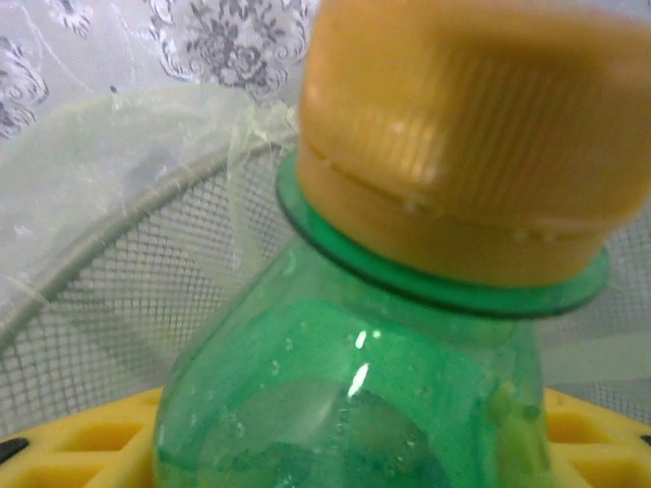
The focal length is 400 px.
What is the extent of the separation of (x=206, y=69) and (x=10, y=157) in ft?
0.312

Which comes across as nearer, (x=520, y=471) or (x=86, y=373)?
(x=520, y=471)

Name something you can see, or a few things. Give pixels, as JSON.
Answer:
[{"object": "green bottle", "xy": [356, 408]}, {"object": "orange cap", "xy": [478, 133]}]

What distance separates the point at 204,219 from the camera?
0.140m

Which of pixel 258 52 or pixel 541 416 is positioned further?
pixel 258 52

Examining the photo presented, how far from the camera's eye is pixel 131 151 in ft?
0.400

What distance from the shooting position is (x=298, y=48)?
17.7 centimetres

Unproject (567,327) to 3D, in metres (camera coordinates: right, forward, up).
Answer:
(0.116, 0.190, -0.040)

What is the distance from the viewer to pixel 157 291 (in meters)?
0.139

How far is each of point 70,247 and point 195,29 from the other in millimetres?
105

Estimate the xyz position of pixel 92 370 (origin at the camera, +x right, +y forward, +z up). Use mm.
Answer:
(-73, 122, -39)

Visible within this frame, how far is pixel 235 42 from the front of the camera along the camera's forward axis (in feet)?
0.555

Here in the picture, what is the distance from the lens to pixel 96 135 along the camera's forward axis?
118 millimetres

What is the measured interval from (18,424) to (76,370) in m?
0.020

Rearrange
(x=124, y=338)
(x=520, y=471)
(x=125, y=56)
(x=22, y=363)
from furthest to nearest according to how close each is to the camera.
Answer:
(x=125, y=56) > (x=124, y=338) > (x=22, y=363) > (x=520, y=471)

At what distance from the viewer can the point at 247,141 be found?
13.5 cm

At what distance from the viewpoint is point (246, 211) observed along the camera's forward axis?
0.148 metres
